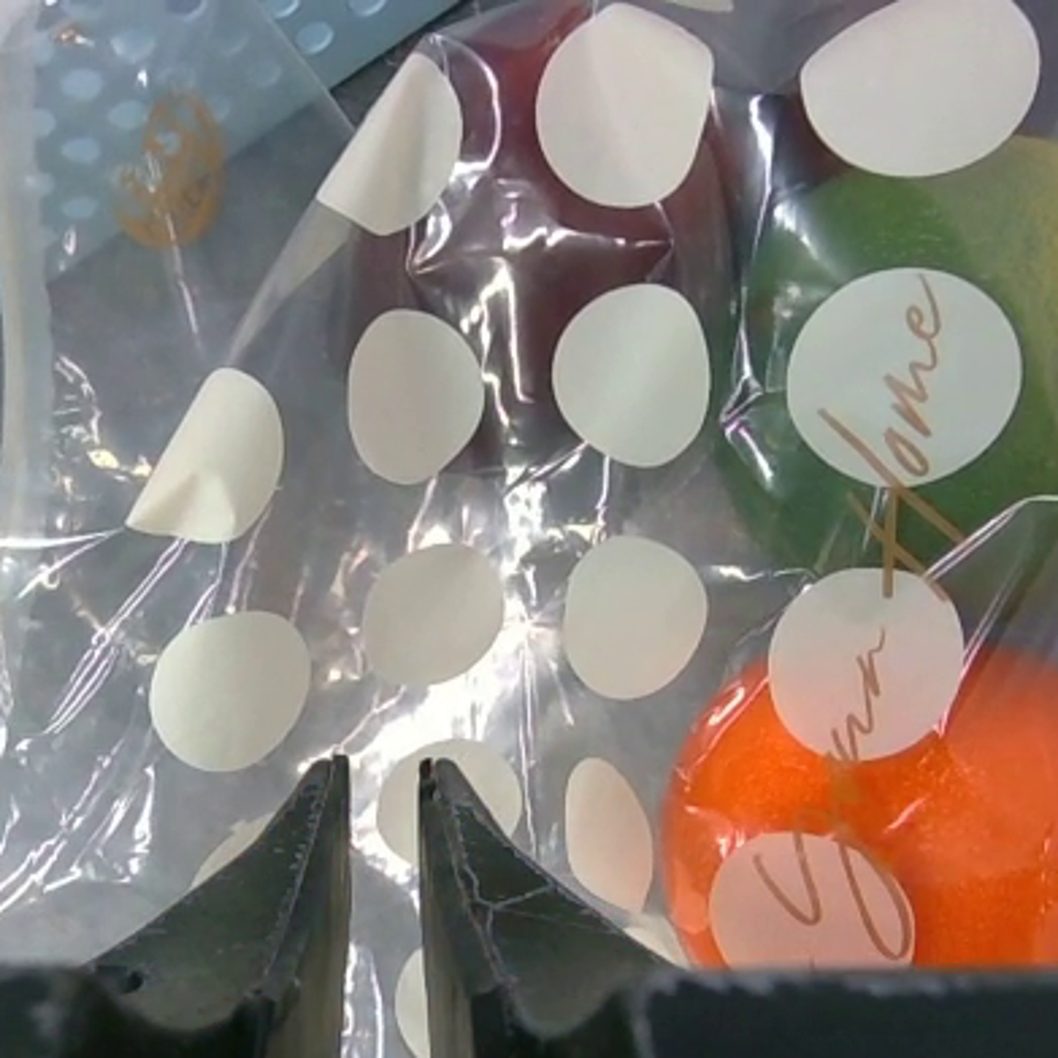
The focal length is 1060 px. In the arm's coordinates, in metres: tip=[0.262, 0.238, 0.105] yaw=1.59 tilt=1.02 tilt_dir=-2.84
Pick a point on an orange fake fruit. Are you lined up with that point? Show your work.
Orange fake fruit: pixel (1010, 840)
Going straight down, the gripper lands at: (517, 759)
Error right in the picture ≈ 0.081 m
Error up in the picture ≈ -0.010 m
Picture right, in the arm's axes = (cos(yaw), sin(yaw)) = (cos(1.59), sin(1.59)) = (-0.019, 1.000)
Picture up, in the arm's axes = (-sin(yaw), cos(yaw)) = (-1.000, -0.019)
Move = error right × picture right + error up × picture up = 0.081 × (-0.019, 1.000) + (-0.010) × (-1.000, -0.019) = (0.008, 0.081) m
Target = tip + move = (0.262, 0.238) + (0.008, 0.081) = (0.270, 0.319) m
Distance to move = √(0.008² + 0.081²) = 0.081 m
Lined up (within 0.02 m)? 0.081 ≥ 0.02, so no
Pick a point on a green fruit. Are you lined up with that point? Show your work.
Green fruit: pixel (1053, 228)
Going straight down, the gripper lands at: (517, 759)
Error right in the picture ≈ 0.087 m
Error up in the picture ≈ 0.070 m
Picture right, in the arm's axes = (cos(yaw), sin(yaw)) = (cos(1.59), sin(1.59)) = (-0.019, 1.000)
Picture up, in the arm's axes = (-sin(yaw), cos(yaw)) = (-1.000, -0.019)
Move = error right × picture right + error up × picture up = 0.087 × (-0.019, 1.000) + 0.070 × (-1.000, -0.019) = (-0.072, 0.086) m
Target = tip + move = (0.262, 0.238) + (-0.072, 0.086) = (0.190, 0.324) m
Distance to move = √((-0.072)² + 0.086²) = 0.112 m
Lined up (within 0.02 m)? 0.112 ≥ 0.02, so no
